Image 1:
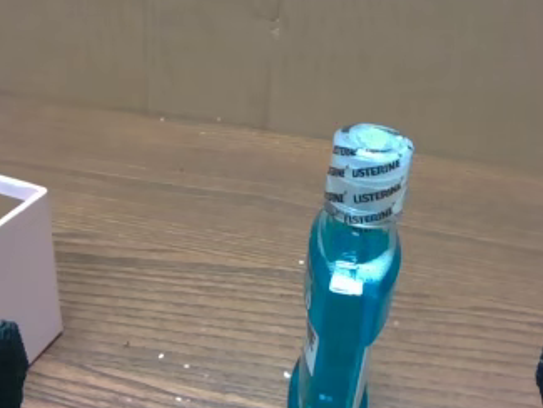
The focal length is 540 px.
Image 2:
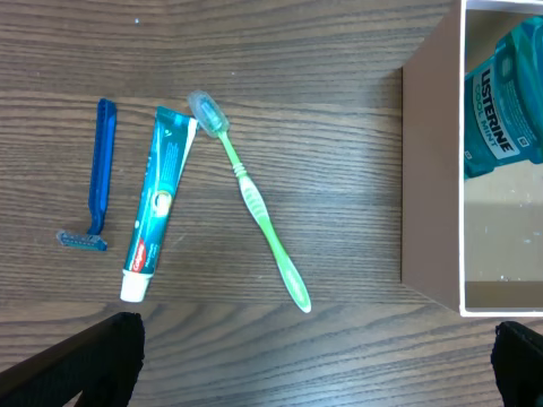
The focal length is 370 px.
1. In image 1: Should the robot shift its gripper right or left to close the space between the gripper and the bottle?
Right
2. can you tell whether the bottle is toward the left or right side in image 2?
Right
